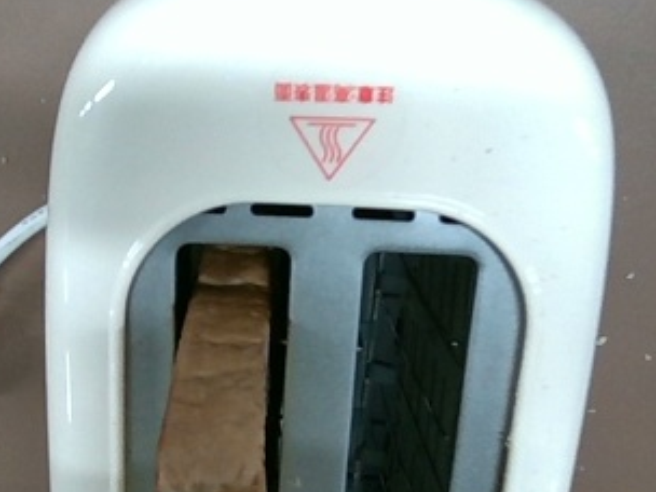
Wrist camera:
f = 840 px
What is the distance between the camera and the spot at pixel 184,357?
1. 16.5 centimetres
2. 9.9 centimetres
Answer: 1
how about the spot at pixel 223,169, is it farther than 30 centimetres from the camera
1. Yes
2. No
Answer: 2
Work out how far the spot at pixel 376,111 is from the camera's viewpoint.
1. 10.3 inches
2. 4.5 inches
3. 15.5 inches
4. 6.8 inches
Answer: 4
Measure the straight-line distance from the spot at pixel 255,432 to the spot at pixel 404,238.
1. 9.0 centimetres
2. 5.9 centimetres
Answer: 2
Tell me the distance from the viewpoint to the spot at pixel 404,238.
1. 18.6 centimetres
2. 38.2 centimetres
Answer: 1
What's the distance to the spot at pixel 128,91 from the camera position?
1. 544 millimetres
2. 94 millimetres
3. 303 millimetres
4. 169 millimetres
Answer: 4
